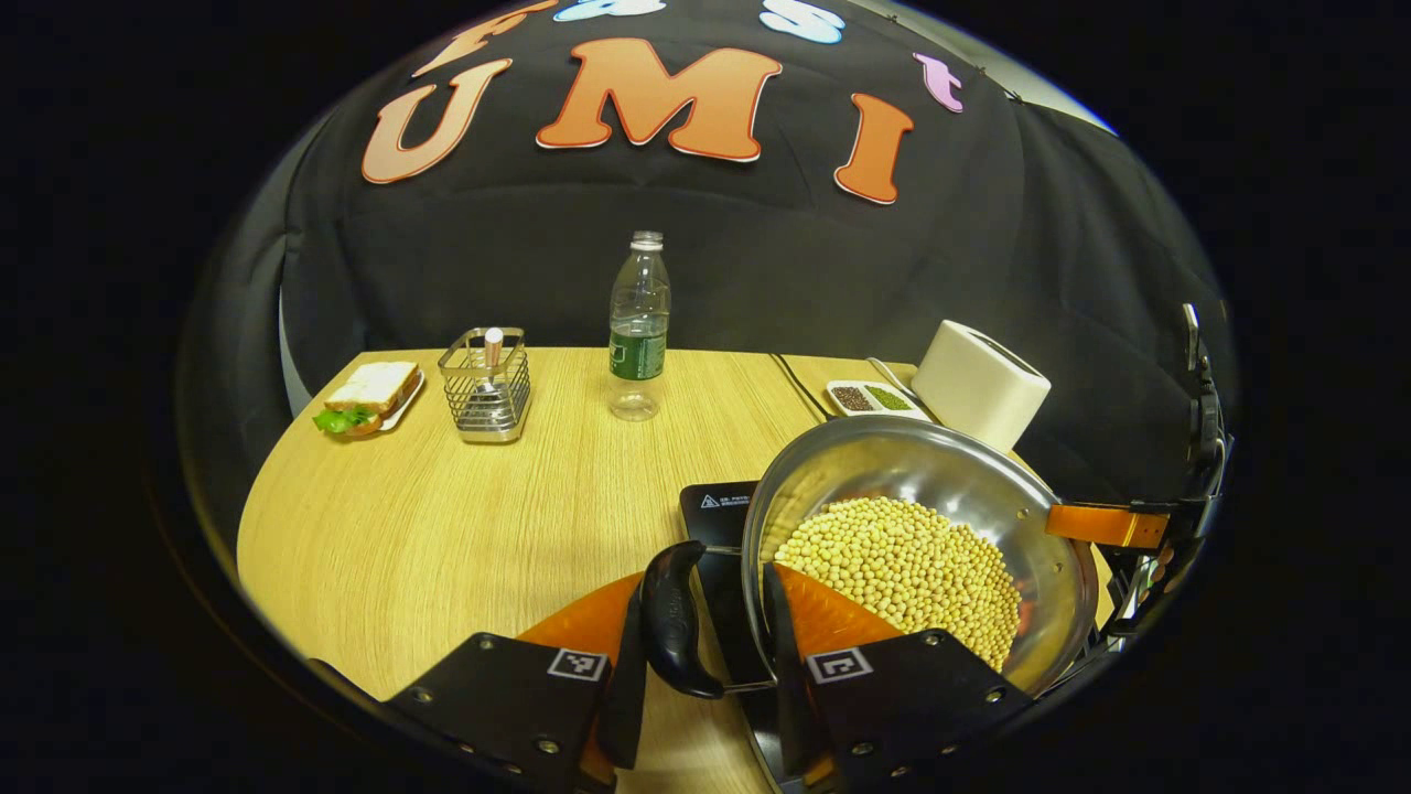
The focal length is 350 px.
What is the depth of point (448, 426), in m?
0.34
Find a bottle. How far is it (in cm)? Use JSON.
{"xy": [639, 312], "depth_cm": 34.1}
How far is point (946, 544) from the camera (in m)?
0.21
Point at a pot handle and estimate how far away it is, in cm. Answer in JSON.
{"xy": [668, 604], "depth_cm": 10.7}
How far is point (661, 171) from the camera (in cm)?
45.7
